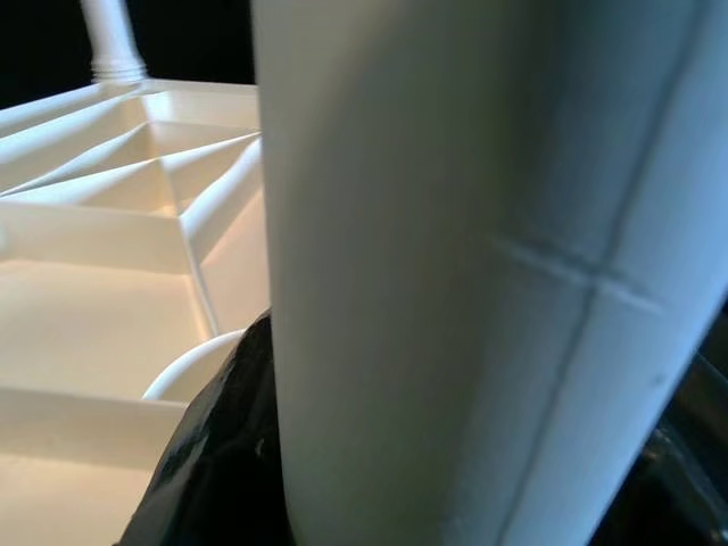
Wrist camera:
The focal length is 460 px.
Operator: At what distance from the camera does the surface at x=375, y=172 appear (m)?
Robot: 0.047 m
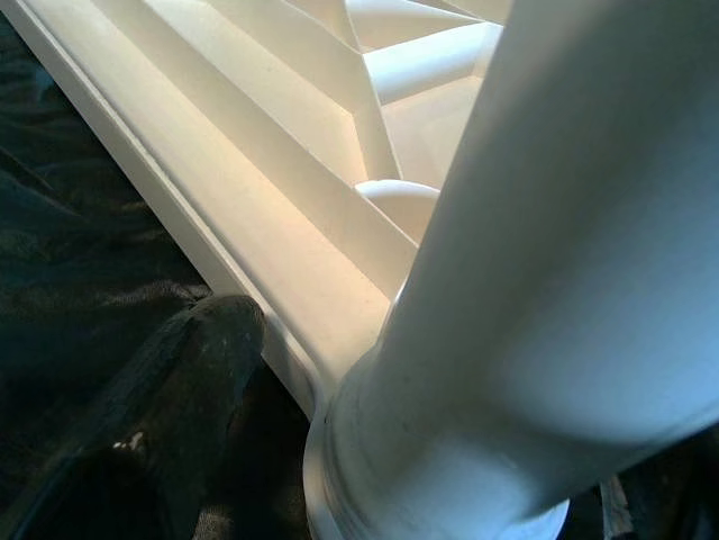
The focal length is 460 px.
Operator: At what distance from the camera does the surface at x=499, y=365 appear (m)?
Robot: 0.069 m
